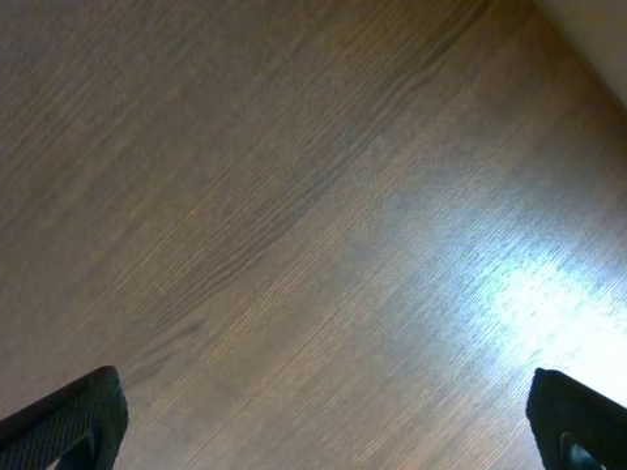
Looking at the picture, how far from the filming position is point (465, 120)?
340 millimetres

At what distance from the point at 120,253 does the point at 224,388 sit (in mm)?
136

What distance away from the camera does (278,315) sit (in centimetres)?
34.7

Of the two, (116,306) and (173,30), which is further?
(116,306)

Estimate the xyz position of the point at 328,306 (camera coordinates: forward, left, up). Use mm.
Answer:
(349, -13, -58)

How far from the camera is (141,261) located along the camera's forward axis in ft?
1.09

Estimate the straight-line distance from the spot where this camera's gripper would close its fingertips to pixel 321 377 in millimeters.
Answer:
276

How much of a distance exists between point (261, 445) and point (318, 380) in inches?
2.90

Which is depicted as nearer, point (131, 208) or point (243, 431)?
point (131, 208)

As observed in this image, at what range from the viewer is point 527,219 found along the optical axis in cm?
35.5

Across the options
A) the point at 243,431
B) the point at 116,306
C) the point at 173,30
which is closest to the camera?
the point at 173,30

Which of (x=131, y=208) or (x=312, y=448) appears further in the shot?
(x=312, y=448)

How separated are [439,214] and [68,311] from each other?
0.30m

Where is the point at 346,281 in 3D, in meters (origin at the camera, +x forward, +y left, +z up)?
(0.348, -0.028, -0.038)

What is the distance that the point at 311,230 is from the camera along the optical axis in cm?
34.0

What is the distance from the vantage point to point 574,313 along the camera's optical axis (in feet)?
1.21

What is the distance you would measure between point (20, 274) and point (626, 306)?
0.51 metres

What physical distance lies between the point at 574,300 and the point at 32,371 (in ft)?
1.49

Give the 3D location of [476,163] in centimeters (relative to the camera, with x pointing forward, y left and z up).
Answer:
(34.5, -13.5, 5.9)

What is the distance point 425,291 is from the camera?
35.5 centimetres

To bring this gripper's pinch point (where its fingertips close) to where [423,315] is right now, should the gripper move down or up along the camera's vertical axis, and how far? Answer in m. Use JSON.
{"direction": "down", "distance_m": 0.034}

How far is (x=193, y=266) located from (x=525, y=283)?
28.1 cm

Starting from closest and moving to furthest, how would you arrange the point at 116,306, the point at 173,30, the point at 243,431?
the point at 173,30 < the point at 116,306 < the point at 243,431

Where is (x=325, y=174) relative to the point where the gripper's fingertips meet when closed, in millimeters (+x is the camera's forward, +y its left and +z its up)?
(241, -6, 83)

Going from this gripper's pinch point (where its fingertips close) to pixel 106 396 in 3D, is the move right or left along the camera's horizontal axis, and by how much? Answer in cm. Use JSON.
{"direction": "left", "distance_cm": 4.6}

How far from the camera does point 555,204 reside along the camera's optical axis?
35.5cm

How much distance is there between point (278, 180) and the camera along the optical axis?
33.3cm
